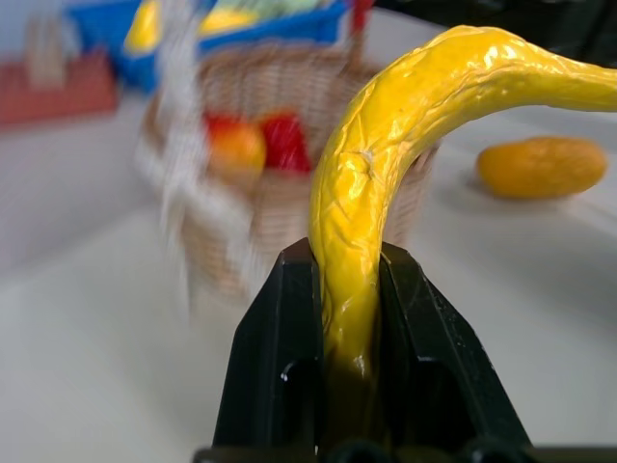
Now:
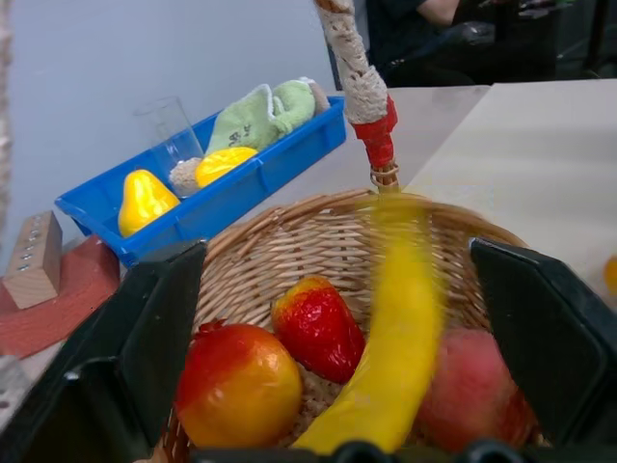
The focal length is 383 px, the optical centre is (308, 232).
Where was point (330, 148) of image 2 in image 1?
[321, 44]
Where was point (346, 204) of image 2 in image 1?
[327, 56]
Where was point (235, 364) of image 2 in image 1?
[224, 133]
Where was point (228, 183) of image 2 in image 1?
[229, 39]
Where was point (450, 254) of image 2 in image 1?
hidden
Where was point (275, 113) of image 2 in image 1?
out of view
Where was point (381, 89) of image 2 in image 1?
out of view
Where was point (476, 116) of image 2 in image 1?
hidden
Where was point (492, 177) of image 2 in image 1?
hidden
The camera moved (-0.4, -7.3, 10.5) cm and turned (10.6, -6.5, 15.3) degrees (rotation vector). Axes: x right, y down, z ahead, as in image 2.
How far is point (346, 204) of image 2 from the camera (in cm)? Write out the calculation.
In image 1: (327, 56)
Lens distortion: small
Without the rotation = (327, 56) rotated by (-10.6, 6.5, -15.3) degrees = (332, 130)
Parallax in y = 130 - 204 = -74 px
Pixels from centre = 130 - 232 = -102 px
Depth = (focal length × move down - pixels from centre × move ahead) / parallax = (383 × (-7.3) - (-102) × 10.5) / (-74) = (-2795.9 - (-1071)) / (-74) = -1724.9 / (-74) = 23.3 cm
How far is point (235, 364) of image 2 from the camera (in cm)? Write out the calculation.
In image 1: (224, 133)
Lens distortion: small
Without the rotation = (224, 133) rotated by (-10.6, 6.5, -15.3) degrees = (257, 225)
Parallax in y = 225 - 364 = -139 px
Pixels from centre = 225 - 232 = -7 px
Depth = (focal length × move down - pixels from centre × move ahead) / parallax = (383 × (-7.3) - (-7) × 10.5) / (-139) = (-2795.9 - (-73.5)) / (-139) = -2722.4 / (-139) = 19.6 cm
